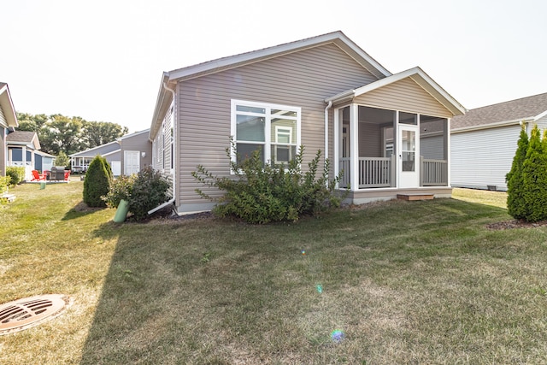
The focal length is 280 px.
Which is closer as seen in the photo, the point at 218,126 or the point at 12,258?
the point at 12,258

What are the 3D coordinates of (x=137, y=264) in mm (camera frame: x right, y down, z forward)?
(-1924, 1158, 3916)

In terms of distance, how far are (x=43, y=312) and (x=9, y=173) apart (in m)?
17.1

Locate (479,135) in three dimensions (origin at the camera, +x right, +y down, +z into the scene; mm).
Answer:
(10959, -2496, 14734)

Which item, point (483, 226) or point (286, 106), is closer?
point (483, 226)

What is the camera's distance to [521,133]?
5211mm

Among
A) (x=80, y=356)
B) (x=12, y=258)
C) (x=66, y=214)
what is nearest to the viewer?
(x=80, y=356)

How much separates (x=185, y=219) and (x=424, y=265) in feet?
16.8

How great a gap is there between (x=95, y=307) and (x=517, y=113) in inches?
714

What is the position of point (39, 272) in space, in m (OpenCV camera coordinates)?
(-3.10, 1.19, 3.68)

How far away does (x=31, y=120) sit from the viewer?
46969 mm

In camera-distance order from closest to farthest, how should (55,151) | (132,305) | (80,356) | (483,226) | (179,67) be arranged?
(80,356) < (132,305) < (483,226) < (179,67) < (55,151)

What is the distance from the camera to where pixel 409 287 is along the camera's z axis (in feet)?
9.37

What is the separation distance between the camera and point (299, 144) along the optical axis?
7.95m

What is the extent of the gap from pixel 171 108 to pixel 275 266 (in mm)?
6300

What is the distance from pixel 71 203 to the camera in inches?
369

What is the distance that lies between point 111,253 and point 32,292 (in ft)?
4.39

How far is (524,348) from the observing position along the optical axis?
6.03ft

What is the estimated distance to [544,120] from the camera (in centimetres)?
1328

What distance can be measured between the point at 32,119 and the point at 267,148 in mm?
57879

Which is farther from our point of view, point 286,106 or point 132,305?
point 286,106

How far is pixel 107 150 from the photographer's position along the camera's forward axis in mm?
37375

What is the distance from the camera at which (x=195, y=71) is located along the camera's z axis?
263 inches
